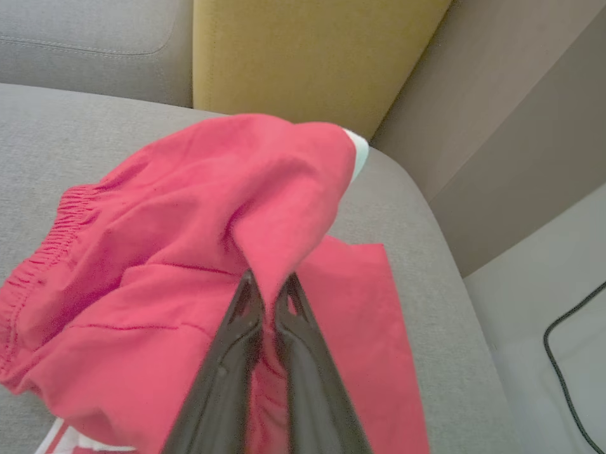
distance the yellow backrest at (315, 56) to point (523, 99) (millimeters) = 234
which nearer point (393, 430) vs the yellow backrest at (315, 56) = point (393, 430)
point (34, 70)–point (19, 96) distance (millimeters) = 172
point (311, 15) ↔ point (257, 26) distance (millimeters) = 63
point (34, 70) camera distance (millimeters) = 397
